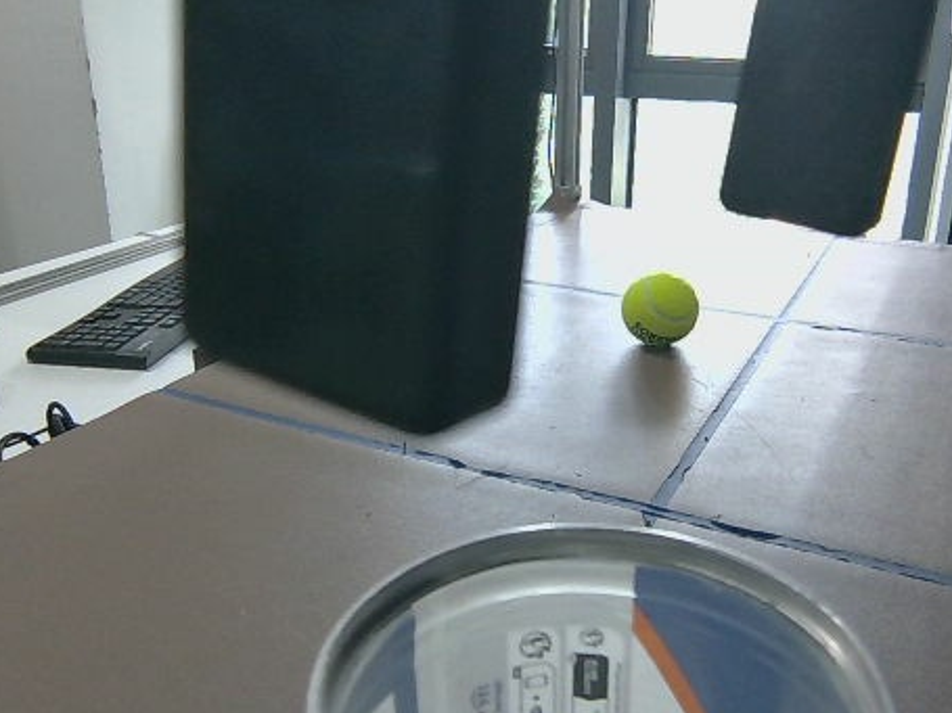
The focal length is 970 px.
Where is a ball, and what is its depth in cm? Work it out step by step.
Location: (660, 306)
Opposite edges: (633, 282), (685, 334)
Size in the image = sqrt((685 - 633)**2 + (334 - 282)**2) = 74 px
Real size ~ 6.3 cm
Depth = focal length * real size / size in the image = 970 * 6.3 / 74 = 82.6 cm
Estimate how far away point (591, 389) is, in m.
0.768
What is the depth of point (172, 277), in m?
1.338
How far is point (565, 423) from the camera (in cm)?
70.8
